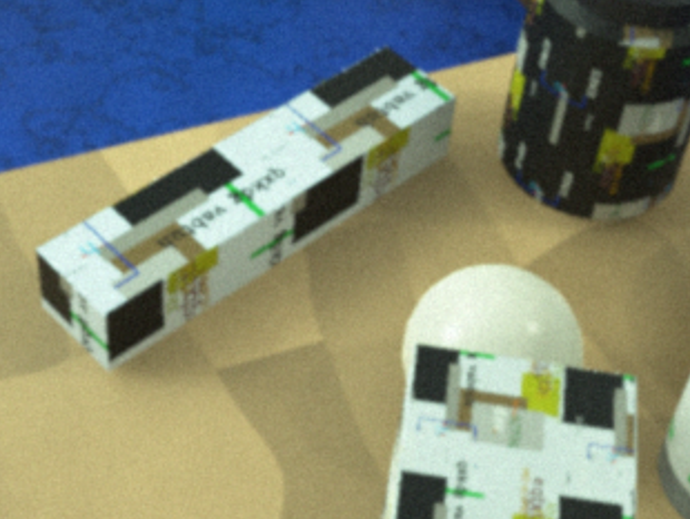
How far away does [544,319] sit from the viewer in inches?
21.13

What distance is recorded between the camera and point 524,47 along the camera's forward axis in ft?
2.044

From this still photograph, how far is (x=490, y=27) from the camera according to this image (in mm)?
1834

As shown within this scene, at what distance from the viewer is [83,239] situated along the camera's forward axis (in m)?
0.580

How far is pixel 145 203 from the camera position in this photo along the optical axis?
0.595 metres

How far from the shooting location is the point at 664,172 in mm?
641

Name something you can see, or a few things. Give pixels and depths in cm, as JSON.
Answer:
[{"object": "jar", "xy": [617, 50], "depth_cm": 58.0}]
